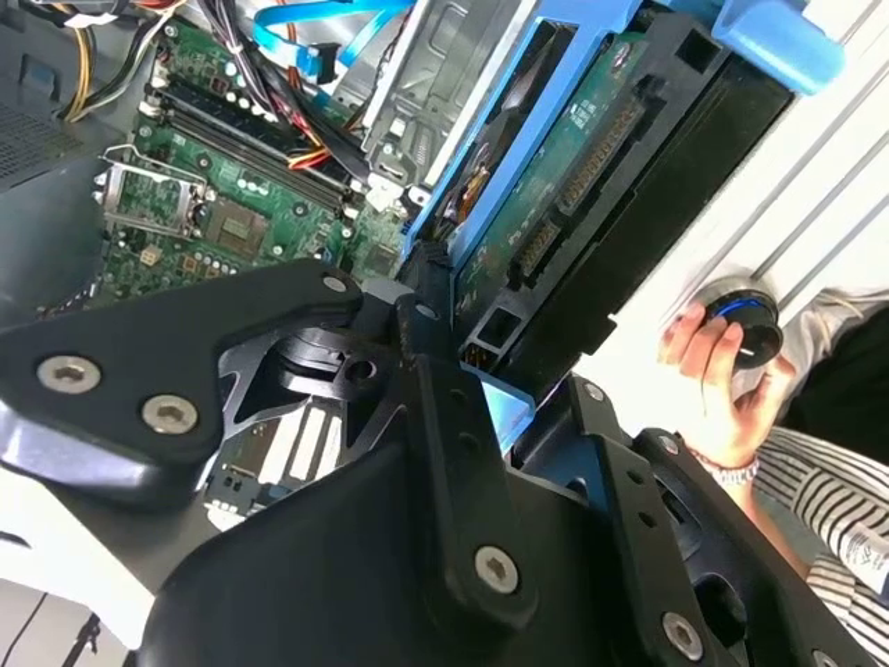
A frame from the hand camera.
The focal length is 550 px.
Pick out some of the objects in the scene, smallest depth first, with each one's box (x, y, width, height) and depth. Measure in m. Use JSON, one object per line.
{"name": "green motherboard", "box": [92, 21, 312, 285], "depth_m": 0.421}
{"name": "beaded bracelet", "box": [689, 449, 71, 37], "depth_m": 0.499}

